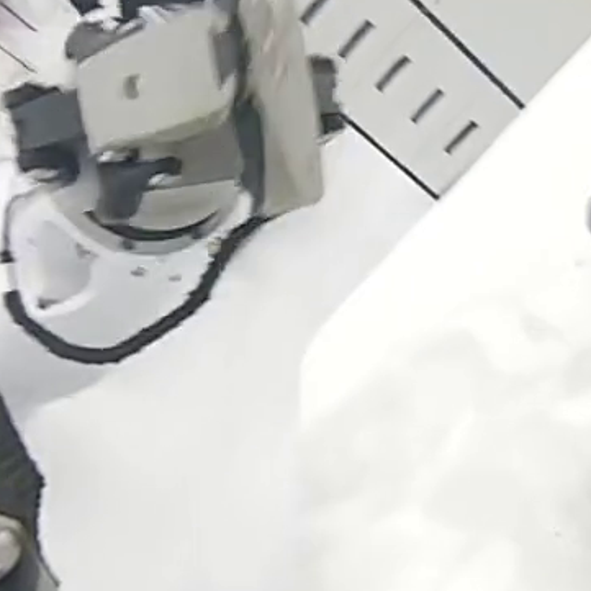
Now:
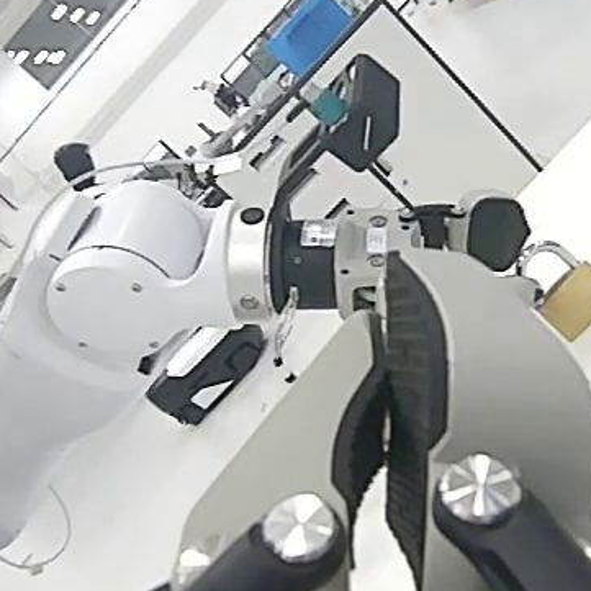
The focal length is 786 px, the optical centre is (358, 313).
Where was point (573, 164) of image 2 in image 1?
out of view
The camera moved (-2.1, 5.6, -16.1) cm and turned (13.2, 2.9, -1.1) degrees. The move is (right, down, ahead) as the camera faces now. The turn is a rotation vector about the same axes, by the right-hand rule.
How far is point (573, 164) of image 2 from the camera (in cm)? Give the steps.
In image 1: out of view, so can't triangulate
Depth ≈ 70.8 cm
